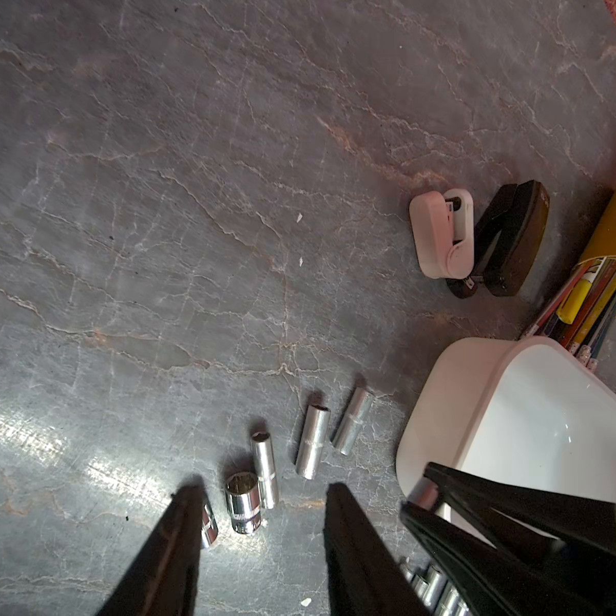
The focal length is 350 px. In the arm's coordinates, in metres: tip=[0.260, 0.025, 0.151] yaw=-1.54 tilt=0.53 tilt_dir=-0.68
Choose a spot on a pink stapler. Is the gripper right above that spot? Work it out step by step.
Pink stapler: pixel (439, 234)
Going straight down, the gripper lands at: (185, 371)
Gap right in the picture ~ 0.189 m
Gap up in the picture ~ 0.088 m
Picture right, in the arm's axes = (cos(yaw), sin(yaw)) = (cos(-1.54), sin(-1.54)) = (0.031, -1.000)
Picture up, in the arm's axes = (-sin(yaw), cos(yaw)) = (1.000, 0.031)
Move = gap right * picture right + gap up * picture up = 0.189 * (0.031, -1.000) + 0.088 * (1.000, 0.031) = (0.094, -0.186) m
New position = tip + move = (0.260, 0.025) + (0.094, -0.186) = (0.354, -0.161) m
Length of the move = sqrt(0.094**2 + (-0.186)**2) = 0.208 m
Lined up (within 0.02 m)? 0.208 >= 0.02, so no
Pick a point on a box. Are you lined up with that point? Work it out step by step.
Box: pixel (444, 385)
Going straight down, the gripper lands at: (185, 371)
Gap right in the picture ~ 0.196 m
Gap up in the picture ~ -0.022 m
Picture right, in the arm's axes = (cos(yaw), sin(yaw)) = (cos(-1.54), sin(-1.54)) = (0.031, -1.000)
Picture up, in the arm's axes = (-sin(yaw), cos(yaw)) = (1.000, 0.031)
Move = gap right * picture right + gap up * picture up = 0.196 * (0.031, -1.000) + (-0.022) * (1.000, 0.031) = (-0.016, -0.197) m
New position = tip + move = (0.260, 0.025) + (-0.016, -0.197) = (0.244, -0.172) m
Length of the move = sqrt((-0.016)**2 + (-0.197)**2) = 0.198 m
Lined up (within 0.02 m)? 0.198 >= 0.02, so no
